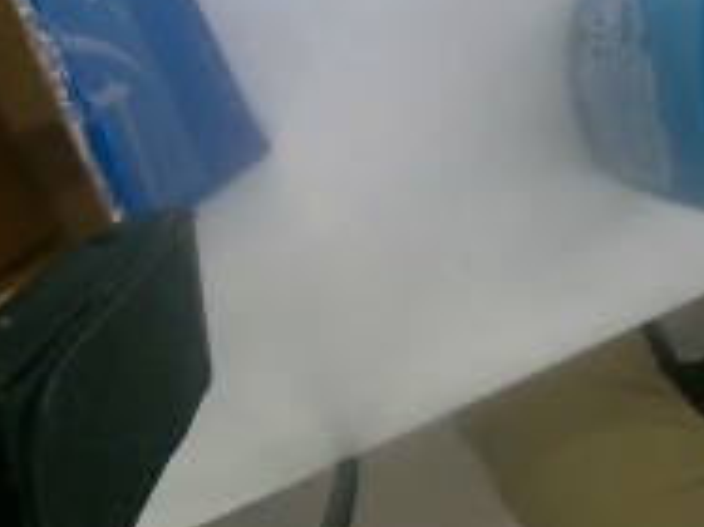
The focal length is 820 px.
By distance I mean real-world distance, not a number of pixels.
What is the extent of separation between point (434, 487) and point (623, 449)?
584 millimetres

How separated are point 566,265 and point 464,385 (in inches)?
2.83

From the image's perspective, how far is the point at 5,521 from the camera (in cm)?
7.0

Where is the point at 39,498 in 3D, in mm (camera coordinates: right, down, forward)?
(-24, 18, 70)

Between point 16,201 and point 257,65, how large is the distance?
0.107 m

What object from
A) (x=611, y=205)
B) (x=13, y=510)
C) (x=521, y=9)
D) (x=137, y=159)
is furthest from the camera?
(x=611, y=205)

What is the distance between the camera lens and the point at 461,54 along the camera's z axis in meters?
0.335

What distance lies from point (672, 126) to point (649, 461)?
0.377 metres

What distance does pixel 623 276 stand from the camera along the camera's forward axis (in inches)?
14.11

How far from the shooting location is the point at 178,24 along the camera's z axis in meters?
0.288

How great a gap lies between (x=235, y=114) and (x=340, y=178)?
5.6 centimetres

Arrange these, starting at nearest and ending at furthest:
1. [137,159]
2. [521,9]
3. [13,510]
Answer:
[13,510]
[137,159]
[521,9]

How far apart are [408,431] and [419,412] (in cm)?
1.0

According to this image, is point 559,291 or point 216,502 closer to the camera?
point 559,291

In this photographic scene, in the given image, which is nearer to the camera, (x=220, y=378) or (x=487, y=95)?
(x=487, y=95)

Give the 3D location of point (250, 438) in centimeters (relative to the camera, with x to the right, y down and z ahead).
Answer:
(-4.4, 7.8, 38.4)

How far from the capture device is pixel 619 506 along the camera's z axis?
1.723 feet

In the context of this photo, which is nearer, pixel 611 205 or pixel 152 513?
pixel 611 205

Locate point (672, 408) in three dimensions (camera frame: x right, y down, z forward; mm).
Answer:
(224, 101, 557)

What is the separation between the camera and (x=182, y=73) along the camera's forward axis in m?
0.269

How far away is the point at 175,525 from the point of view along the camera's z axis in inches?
15.57

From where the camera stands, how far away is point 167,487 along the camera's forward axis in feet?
1.283

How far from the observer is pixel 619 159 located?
0.296 m
